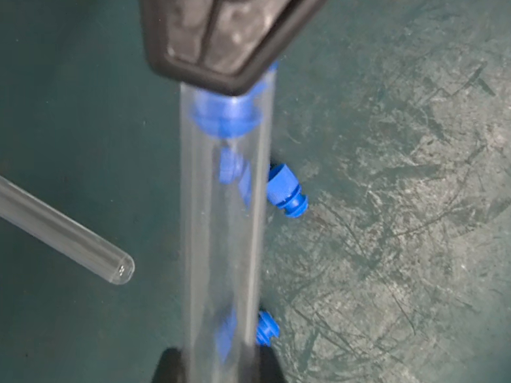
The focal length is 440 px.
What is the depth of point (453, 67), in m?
0.198
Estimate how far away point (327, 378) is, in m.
0.198
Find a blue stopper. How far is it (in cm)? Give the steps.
Pixel: (285, 196)
Endpoints: (271, 166), (296, 216)
Size in the image = √((296 - 271)² + (216 - 166)²) = 56 px
True size ≈ 2.4 cm
Distance from the camera = focal length × true size / size in the image = 440 × 2.4 / 56 = 18.9 cm
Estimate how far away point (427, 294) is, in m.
0.197
